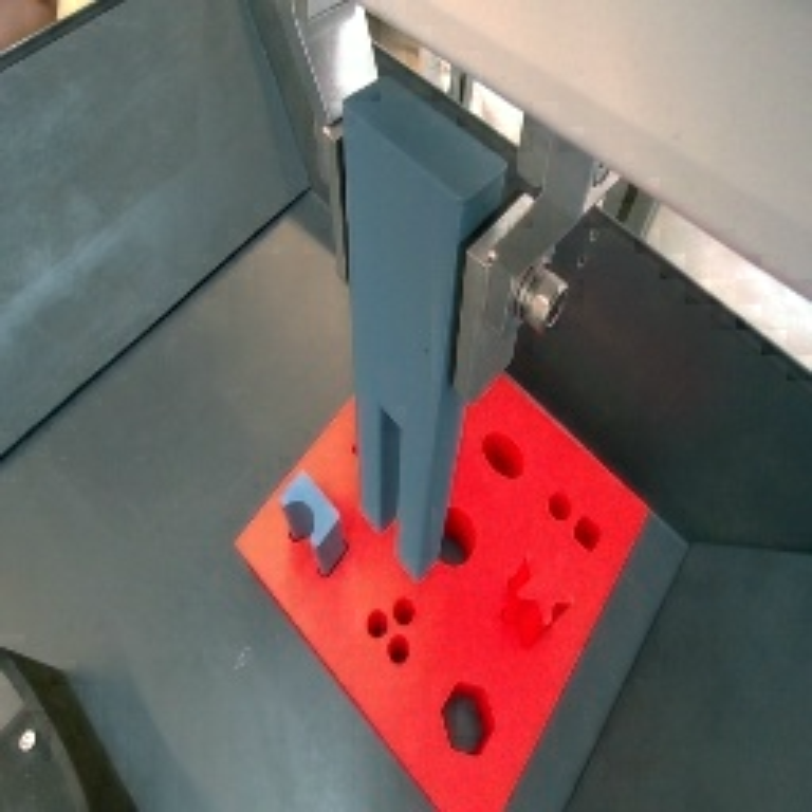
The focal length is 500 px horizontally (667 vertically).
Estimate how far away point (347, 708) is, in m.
0.377
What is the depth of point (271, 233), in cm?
56.6
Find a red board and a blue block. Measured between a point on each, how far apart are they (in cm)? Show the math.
Red board: at (547, 534), depth ~ 38.1 cm
Blue block: at (309, 515), depth ~ 34.8 cm
Difference across the image ~ 17.8 cm
Depth difference = 38.1 - 34.8 = 3.3 cm
Straight-line distance = sqrt(difference across the image**2 + depth difference**2) = sqrt(17.8**2 + 3.3**2) = 18.1 cm
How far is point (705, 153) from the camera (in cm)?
6.2
